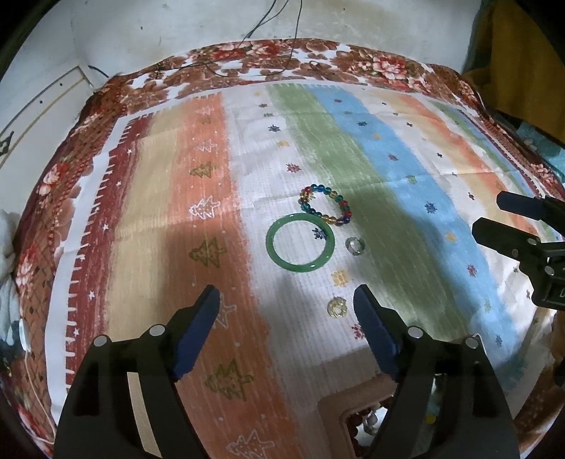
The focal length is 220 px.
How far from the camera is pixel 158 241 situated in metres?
0.234

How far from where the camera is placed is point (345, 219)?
26.2 cm

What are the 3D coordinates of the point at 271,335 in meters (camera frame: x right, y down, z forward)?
(-0.014, 0.093, 0.182)

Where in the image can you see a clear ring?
[355, 245]

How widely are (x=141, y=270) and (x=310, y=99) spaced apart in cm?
49.5

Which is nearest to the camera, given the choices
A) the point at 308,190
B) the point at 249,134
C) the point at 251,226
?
the point at 251,226

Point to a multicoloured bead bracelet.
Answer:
(327,205)

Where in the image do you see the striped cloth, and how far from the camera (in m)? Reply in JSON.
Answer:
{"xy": [388, 170], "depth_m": 0.323}

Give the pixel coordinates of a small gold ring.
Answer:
(337, 307)

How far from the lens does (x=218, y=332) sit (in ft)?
0.590

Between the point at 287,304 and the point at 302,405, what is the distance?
100 mm

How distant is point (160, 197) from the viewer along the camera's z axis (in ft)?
0.892

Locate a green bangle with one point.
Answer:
[300,243]

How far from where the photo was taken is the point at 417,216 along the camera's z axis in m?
0.272

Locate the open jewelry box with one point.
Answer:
[357, 420]

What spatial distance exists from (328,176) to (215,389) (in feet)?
0.977

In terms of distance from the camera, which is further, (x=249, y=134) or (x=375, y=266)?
(x=249, y=134)

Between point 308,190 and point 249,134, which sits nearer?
point 308,190

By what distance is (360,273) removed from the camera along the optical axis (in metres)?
0.224

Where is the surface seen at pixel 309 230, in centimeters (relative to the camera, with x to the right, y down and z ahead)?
(2.7, -0.3, 25.1)

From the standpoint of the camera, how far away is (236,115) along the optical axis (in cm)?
39.6

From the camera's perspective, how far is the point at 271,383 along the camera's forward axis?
15.5 centimetres

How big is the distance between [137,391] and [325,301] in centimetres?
21.7
